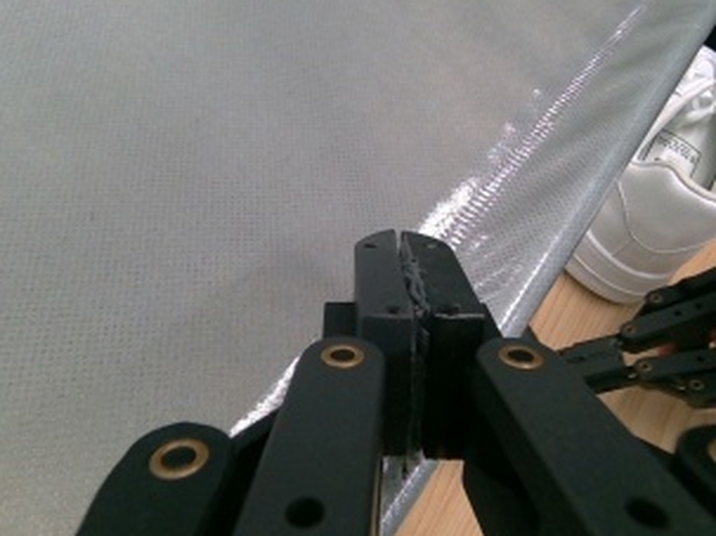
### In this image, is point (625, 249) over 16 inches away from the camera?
No

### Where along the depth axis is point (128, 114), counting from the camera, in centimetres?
14.0 centimetres

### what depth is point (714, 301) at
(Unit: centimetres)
25.6 centimetres

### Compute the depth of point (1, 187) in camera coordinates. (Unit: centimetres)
12.3 centimetres

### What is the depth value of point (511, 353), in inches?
3.0 inches

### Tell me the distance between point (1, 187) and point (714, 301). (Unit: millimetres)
299 millimetres

